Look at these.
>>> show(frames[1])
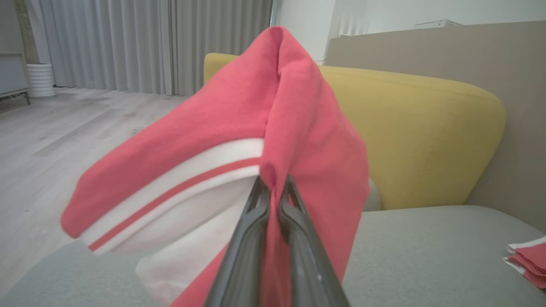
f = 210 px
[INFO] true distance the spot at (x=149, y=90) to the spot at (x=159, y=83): 0.18 metres
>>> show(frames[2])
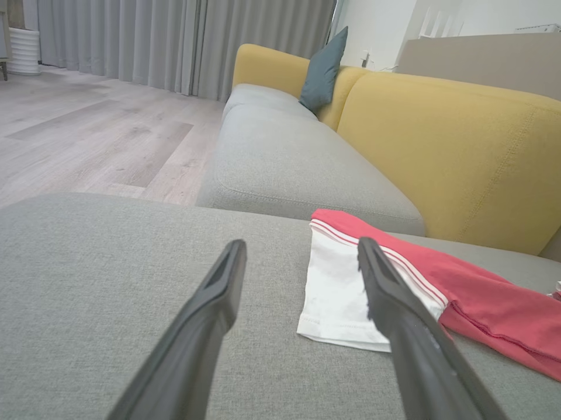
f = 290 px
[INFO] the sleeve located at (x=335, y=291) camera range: 0.28 metres
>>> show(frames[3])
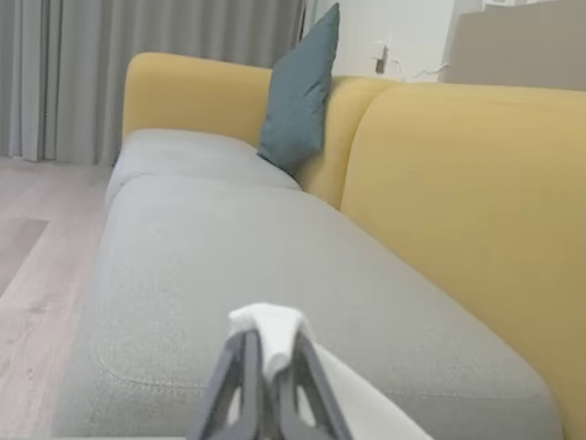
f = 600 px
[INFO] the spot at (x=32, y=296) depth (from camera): 1.54 metres
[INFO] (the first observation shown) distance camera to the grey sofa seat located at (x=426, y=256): 0.35 metres
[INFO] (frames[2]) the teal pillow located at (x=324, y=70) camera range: 1.76 metres
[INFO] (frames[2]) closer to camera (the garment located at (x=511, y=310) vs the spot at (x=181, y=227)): The garment located at (x=511, y=310)
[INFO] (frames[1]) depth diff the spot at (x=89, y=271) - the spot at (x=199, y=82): -2.94 metres
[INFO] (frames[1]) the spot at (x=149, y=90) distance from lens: 3.11 metres
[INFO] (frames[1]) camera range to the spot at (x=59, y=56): 2.65 metres
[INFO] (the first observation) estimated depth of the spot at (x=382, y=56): 1.13 metres
